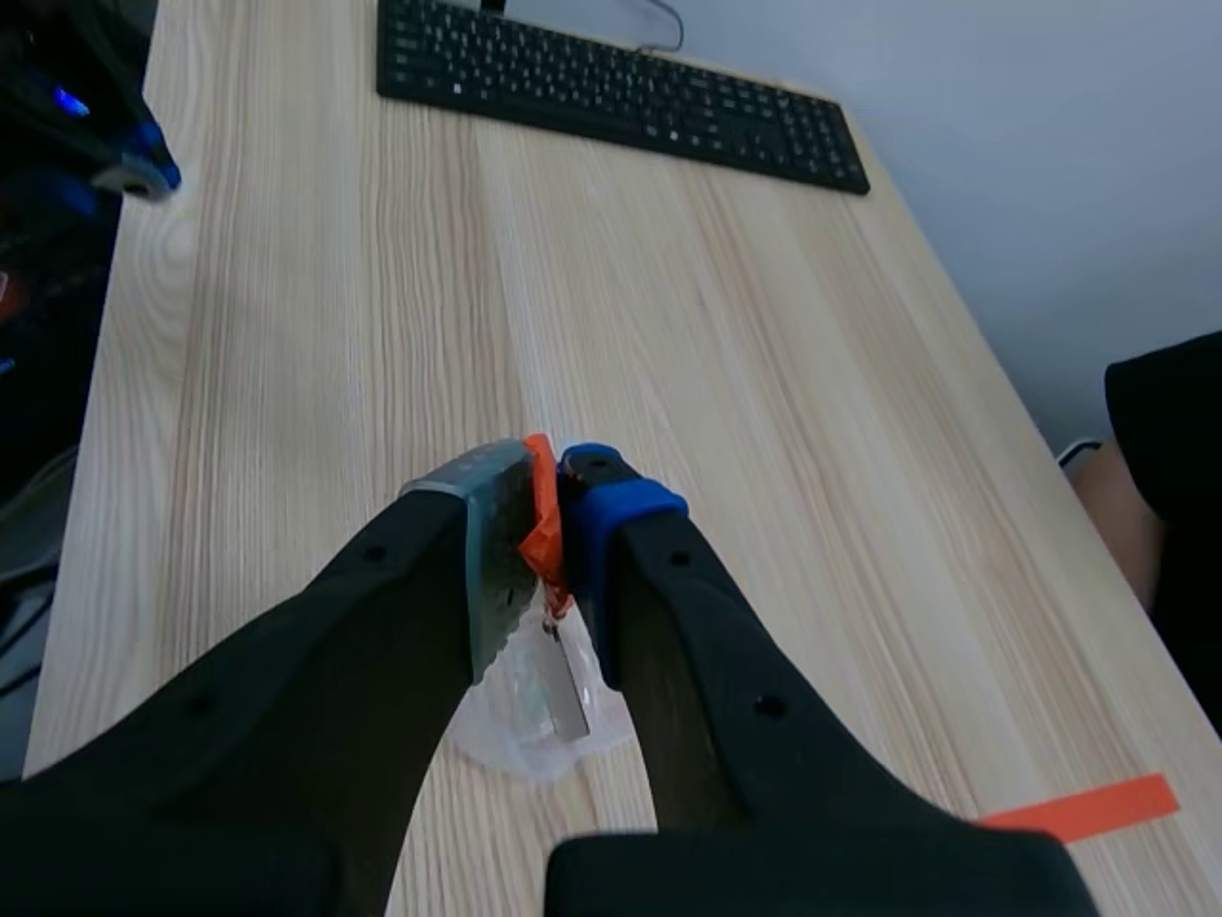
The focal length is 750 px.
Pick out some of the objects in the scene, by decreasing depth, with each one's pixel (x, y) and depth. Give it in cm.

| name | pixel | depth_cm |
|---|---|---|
| black keyboard | [432, 52] | 54.2 |
| orange tape strip | [1072, 818] | 38.2 |

